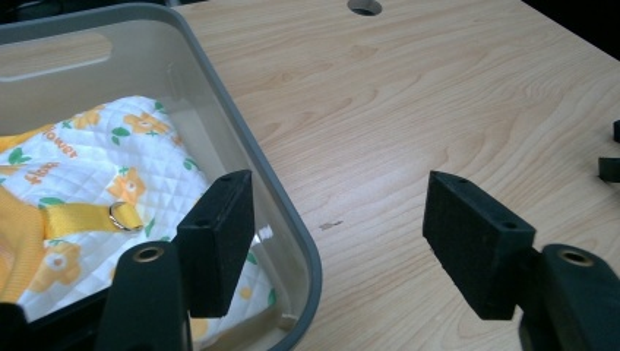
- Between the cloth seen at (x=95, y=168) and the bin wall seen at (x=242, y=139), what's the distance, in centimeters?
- Straight line: 11.8 centimeters.
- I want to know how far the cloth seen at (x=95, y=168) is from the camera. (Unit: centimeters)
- Approximately 22.2 centimeters.
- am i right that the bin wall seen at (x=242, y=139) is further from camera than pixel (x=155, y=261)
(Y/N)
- Y
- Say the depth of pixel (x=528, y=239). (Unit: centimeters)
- It's about 6.7 centimeters away.
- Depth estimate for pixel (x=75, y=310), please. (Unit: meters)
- 0.062 meters, roughly.
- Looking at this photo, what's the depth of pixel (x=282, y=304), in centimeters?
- Approximately 20.8 centimeters.
